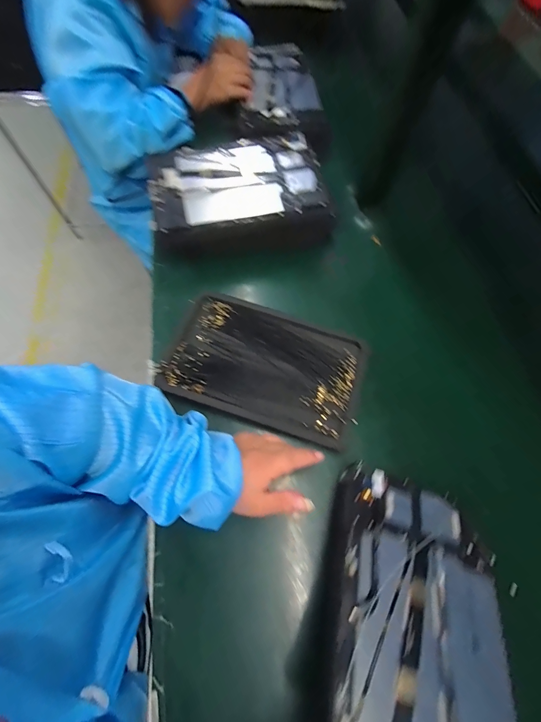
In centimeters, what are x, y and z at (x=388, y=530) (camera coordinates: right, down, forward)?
(11.3, 16.3, 30.2)

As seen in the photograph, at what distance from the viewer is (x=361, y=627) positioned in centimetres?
25.1

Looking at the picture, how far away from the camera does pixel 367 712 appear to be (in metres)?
0.223

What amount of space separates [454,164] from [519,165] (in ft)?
0.363

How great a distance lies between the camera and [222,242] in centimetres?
44.0

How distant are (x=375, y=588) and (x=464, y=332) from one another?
0.554 m

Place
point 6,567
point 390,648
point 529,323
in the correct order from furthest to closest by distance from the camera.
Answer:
point 529,323
point 390,648
point 6,567

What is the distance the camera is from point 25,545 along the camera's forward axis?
0.199 meters

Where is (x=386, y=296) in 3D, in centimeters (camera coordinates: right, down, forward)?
(25.5, -14.3, 68.9)

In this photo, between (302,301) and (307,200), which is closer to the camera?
(307,200)

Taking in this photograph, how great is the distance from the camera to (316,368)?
16.20 inches

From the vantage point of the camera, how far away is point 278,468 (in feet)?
1.050

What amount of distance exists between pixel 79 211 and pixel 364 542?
1.624m

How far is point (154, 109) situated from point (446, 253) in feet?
1.994

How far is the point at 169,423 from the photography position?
1.009ft

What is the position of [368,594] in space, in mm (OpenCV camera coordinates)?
(84, 199, 268)

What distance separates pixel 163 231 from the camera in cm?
41.7

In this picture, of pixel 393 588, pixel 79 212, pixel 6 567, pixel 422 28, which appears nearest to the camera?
pixel 6 567

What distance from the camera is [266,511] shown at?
12.08 inches

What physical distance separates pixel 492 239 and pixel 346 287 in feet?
0.935

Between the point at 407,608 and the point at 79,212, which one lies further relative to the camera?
the point at 79,212

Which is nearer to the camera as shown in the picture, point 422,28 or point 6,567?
point 6,567

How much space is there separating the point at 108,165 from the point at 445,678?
0.825 metres
